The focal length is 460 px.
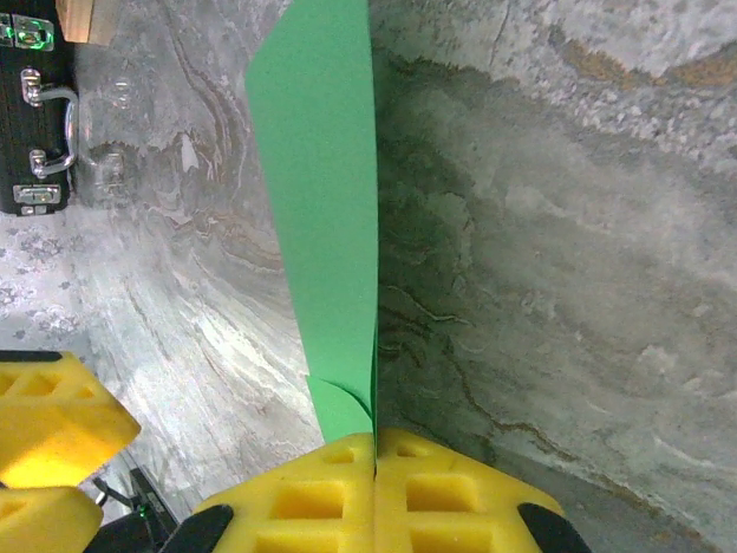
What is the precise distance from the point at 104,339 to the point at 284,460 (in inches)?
17.63

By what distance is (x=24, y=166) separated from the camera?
1.455ft

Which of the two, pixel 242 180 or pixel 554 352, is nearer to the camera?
pixel 554 352

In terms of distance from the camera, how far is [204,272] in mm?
236

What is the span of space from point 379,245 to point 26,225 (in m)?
0.70

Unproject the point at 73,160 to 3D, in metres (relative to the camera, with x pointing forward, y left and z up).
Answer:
(0.456, 0.293, 0.116)

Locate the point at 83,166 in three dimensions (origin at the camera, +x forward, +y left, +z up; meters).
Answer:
(0.447, 0.278, 0.108)

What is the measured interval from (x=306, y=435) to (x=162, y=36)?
0.20m

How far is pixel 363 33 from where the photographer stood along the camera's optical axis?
0.11 meters

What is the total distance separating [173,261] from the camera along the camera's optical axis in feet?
0.91

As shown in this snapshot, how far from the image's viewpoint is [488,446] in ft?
0.36

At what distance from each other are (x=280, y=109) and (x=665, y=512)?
0.14 meters

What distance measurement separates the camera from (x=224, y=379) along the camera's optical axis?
0.802 feet

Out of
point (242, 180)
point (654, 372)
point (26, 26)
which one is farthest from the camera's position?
point (26, 26)

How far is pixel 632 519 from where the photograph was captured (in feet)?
0.28

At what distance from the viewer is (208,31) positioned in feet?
0.60

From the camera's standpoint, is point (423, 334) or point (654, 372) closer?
point (654, 372)

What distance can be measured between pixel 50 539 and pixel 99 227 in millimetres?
393

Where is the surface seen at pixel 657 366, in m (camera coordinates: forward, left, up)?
(0.076, -0.048, -0.015)

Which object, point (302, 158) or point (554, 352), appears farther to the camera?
point (302, 158)

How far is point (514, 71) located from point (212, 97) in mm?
145

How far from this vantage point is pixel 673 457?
77 millimetres

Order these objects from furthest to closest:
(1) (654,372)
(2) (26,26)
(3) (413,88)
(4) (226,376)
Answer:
(2) (26,26), (4) (226,376), (3) (413,88), (1) (654,372)
